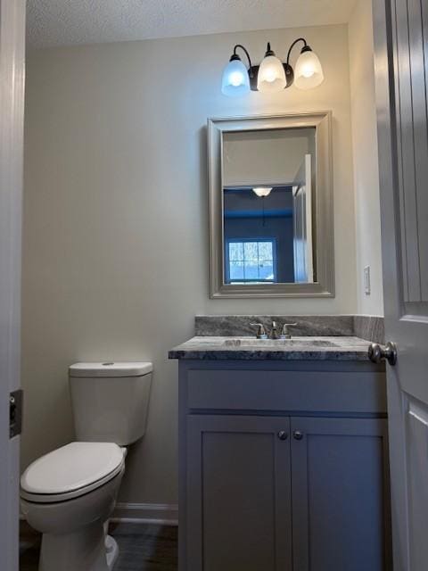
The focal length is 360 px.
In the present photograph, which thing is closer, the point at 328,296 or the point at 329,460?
the point at 329,460

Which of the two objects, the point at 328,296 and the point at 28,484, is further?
the point at 328,296

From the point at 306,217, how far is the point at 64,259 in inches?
49.9

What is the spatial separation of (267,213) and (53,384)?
142cm

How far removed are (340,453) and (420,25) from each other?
3.76 ft

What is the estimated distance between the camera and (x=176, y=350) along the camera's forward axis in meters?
1.25

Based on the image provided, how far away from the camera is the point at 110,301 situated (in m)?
1.88

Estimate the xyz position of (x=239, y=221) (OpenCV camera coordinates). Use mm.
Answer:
(127, -319, 1809)

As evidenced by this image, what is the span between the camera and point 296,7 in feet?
5.58

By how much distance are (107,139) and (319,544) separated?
6.51 ft

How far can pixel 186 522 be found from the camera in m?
1.19

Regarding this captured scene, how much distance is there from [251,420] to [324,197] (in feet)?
3.71

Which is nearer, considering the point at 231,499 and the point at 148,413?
the point at 231,499

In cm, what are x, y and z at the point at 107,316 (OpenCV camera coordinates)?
(-55, 16, 187)

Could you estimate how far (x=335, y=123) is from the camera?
1.78 meters

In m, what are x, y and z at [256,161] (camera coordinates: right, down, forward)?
(0.21, -0.63, 1.82)

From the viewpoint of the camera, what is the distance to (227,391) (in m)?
1.21

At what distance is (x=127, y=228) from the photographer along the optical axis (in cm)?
188

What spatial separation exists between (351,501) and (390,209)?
899mm

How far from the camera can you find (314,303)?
177 cm

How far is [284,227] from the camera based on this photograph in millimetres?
1775
